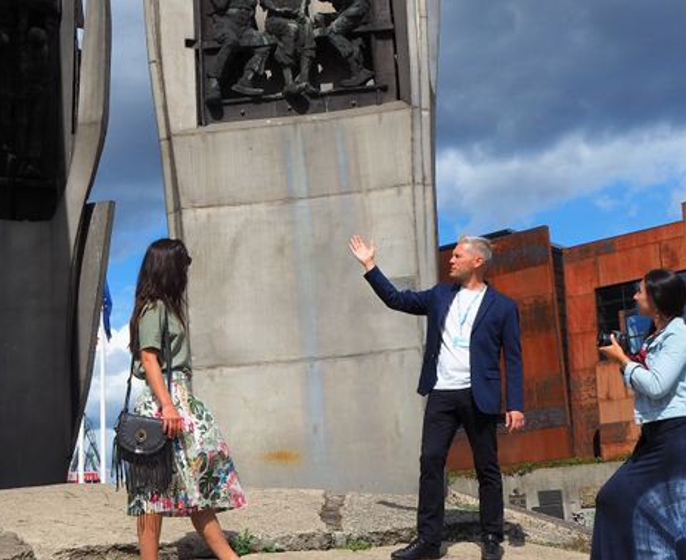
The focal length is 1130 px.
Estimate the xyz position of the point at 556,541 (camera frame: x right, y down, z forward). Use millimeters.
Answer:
(1308, 1603, 7050)

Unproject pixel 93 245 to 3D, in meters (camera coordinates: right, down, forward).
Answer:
(-2.64, -0.37, 11.82)

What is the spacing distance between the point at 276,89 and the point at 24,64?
329 cm

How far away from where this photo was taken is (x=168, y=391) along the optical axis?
4687mm

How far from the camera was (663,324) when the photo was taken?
4791 millimetres

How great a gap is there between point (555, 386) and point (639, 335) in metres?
38.5

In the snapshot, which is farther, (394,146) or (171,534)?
(394,146)

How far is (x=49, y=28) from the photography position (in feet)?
40.3

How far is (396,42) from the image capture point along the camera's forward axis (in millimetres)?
10315

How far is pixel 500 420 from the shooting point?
5.84 metres

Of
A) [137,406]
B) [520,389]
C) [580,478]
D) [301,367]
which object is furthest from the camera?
[580,478]

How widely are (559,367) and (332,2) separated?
34030mm

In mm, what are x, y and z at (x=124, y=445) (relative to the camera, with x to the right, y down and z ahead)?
(-892, 678, 4595)

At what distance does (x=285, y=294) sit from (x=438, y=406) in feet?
13.7

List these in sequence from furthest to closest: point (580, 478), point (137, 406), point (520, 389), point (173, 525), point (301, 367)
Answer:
point (580, 478)
point (301, 367)
point (173, 525)
point (520, 389)
point (137, 406)

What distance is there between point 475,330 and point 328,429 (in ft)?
13.3

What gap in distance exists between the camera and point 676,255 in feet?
132

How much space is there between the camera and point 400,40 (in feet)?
33.6

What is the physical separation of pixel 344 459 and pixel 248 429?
86 centimetres

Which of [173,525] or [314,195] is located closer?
[173,525]

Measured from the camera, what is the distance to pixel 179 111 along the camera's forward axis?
1031 centimetres

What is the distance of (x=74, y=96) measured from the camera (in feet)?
40.2

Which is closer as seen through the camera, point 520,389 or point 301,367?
point 520,389
